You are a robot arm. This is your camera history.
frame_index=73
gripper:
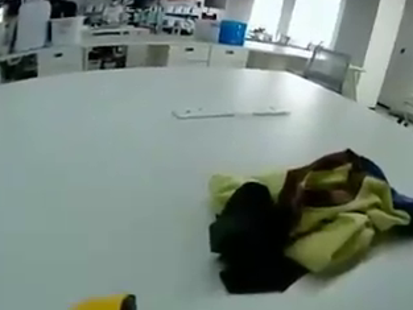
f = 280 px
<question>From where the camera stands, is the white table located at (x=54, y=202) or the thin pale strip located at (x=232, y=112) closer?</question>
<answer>white table</answer>
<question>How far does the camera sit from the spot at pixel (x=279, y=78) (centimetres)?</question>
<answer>115.3</answer>
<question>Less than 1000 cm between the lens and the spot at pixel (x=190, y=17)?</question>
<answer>Yes</answer>
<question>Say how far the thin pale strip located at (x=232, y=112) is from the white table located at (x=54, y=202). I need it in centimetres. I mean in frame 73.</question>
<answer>44.5</answer>
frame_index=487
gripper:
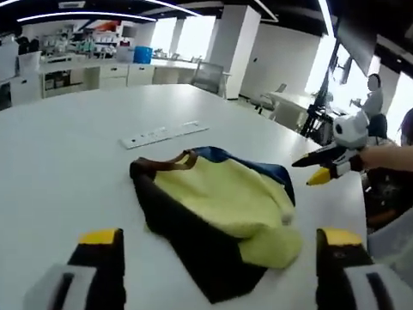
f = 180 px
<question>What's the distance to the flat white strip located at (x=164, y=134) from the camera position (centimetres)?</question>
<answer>48.8</answer>
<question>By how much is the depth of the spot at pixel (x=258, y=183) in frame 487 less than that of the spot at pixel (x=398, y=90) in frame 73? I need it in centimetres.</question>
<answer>394.7</answer>
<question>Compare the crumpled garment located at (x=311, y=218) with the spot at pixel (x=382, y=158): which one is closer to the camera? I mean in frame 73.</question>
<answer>crumpled garment located at (x=311, y=218)</answer>
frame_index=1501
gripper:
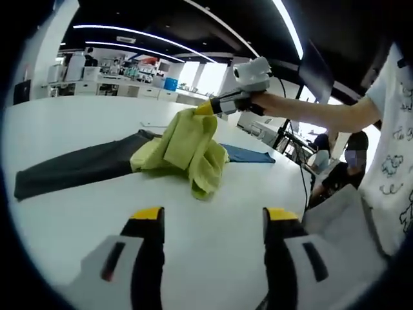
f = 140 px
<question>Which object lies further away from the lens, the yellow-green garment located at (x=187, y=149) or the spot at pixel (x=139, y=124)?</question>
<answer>spot at pixel (x=139, y=124)</answer>
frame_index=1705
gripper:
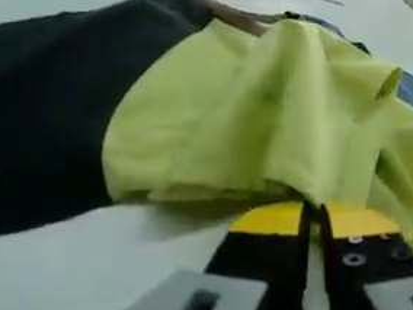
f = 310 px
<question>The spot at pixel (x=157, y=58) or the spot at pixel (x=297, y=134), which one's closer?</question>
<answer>spot at pixel (x=297, y=134)</answer>
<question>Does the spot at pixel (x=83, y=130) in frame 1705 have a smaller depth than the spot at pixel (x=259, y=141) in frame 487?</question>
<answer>Yes</answer>
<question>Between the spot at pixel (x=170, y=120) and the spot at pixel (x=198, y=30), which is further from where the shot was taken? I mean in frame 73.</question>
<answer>spot at pixel (x=198, y=30)</answer>
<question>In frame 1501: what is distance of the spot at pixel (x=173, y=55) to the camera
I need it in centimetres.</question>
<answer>561.3</answer>
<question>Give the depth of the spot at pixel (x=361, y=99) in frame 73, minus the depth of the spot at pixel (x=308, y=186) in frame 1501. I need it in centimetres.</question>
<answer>372.1</answer>
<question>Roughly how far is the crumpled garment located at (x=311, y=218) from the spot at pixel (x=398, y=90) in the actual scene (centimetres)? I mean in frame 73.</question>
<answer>546.4</answer>
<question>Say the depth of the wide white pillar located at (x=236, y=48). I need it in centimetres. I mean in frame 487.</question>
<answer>390.6</answer>
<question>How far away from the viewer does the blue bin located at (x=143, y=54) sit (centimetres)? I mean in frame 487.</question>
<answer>223.5</answer>
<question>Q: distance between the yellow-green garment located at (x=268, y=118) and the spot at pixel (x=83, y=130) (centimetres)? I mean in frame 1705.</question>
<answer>9.5</answer>
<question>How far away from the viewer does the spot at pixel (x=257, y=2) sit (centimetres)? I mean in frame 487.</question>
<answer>298.5</answer>
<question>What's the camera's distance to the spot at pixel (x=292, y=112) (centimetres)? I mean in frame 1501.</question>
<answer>27.4</answer>
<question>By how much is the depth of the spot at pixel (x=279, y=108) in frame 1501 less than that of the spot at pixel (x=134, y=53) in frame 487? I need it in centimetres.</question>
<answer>199.7</answer>
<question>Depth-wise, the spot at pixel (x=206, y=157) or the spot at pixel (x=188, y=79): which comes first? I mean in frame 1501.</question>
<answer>spot at pixel (x=206, y=157)</answer>
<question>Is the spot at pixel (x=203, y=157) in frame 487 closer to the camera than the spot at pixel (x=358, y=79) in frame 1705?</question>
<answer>No</answer>
